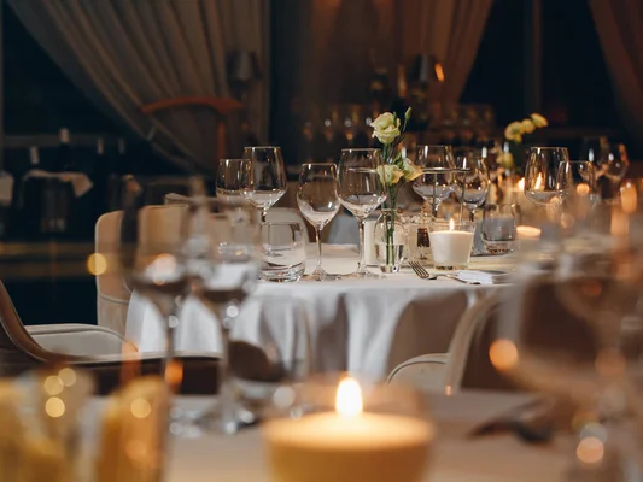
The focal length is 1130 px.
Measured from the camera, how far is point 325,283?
243 centimetres

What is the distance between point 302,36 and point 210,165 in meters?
1.13

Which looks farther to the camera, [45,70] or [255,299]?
[45,70]

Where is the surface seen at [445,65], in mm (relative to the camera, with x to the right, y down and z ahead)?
(929, -1312, 8432)

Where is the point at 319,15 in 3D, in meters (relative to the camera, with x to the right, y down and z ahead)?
(-0.02, -1.57, 7.83)

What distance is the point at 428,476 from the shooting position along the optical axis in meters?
0.85

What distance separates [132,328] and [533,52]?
635 cm

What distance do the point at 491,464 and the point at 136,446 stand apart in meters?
0.34

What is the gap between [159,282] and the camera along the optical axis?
1.01 metres

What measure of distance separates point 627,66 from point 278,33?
114 inches

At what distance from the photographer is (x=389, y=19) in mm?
8224

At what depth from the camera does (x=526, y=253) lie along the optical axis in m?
0.91

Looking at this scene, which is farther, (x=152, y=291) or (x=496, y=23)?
(x=496, y=23)

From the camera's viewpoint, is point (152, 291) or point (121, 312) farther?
point (121, 312)

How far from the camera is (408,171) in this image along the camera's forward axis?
2737 mm

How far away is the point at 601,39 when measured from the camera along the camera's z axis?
892 centimetres

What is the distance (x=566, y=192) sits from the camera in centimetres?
304

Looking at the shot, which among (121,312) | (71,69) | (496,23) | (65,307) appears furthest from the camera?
(496,23)

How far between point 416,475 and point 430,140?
7367 mm

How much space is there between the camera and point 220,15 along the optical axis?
306 inches

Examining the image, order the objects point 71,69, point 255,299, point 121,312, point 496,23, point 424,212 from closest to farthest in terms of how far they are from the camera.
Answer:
point 255,299 → point 424,212 → point 121,312 → point 71,69 → point 496,23

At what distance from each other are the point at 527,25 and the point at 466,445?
26.8ft

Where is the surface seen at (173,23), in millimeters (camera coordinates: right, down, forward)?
(-991, -1454, 7545)
